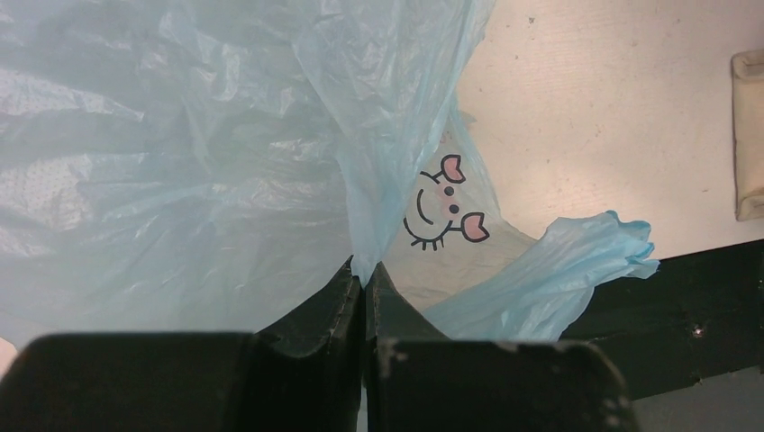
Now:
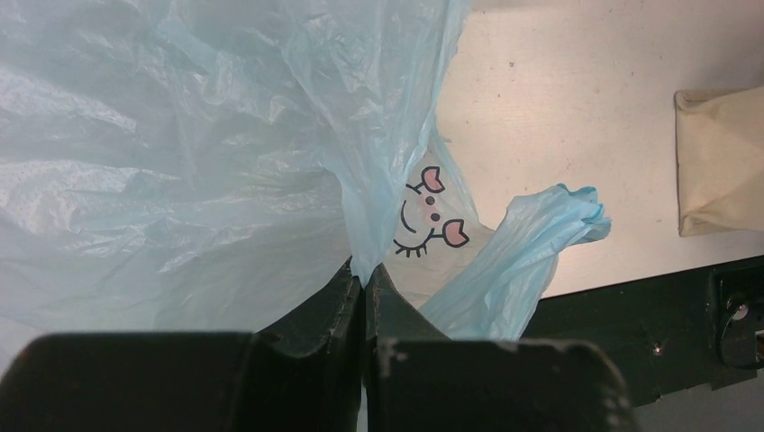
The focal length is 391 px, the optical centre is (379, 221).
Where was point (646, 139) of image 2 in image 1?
[692, 97]
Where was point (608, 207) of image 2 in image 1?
[644, 177]
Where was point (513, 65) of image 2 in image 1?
[533, 21]
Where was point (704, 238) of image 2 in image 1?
[761, 208]
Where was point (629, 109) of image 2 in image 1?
[672, 63]
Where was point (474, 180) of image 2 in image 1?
[489, 154]
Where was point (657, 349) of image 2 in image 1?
[697, 331]
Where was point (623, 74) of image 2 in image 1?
[666, 21]
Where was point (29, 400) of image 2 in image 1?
on the gripper
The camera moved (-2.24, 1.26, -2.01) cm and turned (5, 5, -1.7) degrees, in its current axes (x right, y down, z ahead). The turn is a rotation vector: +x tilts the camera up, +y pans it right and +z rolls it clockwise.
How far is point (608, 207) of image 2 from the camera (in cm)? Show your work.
Match in image 1: (644, 177)
Lens distortion: small
Corrected for the turn = (644, 177) rotated by (-5, -5, 1.7) degrees = (596, 220)
Shift in y = 220 - 207 = 13 px
Pixels from centre = 220 - 221 = -1 px
Depth = (focal length * move down - pixels from centre * move ahead) / shift = (391 * 1.26 - (-1) * (-2.01)) / 13 = (492.66 - 2.01) / 13 = 490.65 / 13 = 37.7 cm
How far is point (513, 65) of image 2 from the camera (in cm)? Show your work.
Match in image 1: (533, 21)
Lens distortion: small
Corrected for the turn = (533, 21) rotated by (-5, -5, 1.7) degrees = (495, 71)
Shift in x = 495 - 513 = -18 px
Pixels from centre = 495 - 379 = 116 px
Depth = (focal length * move right - pixels from centre * move ahead) / shift = (391 * (-2.24) - 116 * (-2.01)) / (-18) = (-875.84 - (-233.16)) / (-18) = -642.68 / (-18) = 35.7 cm
